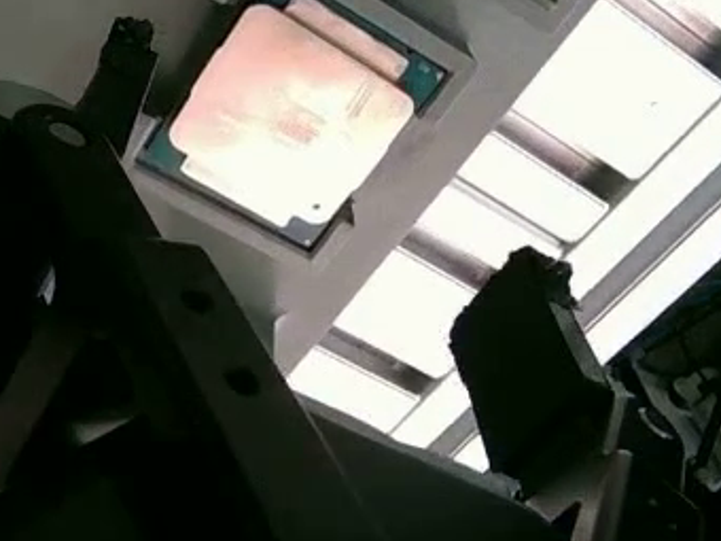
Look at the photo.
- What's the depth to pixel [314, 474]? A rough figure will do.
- Roughly 72mm
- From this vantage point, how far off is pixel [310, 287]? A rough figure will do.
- Roughly 224mm
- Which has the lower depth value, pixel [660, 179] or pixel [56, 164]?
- Pixel [56, 164]
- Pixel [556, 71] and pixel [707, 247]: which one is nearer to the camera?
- Pixel [556, 71]
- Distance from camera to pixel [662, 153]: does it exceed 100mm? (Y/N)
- Y
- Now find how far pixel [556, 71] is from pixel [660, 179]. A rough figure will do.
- Roughly 43mm
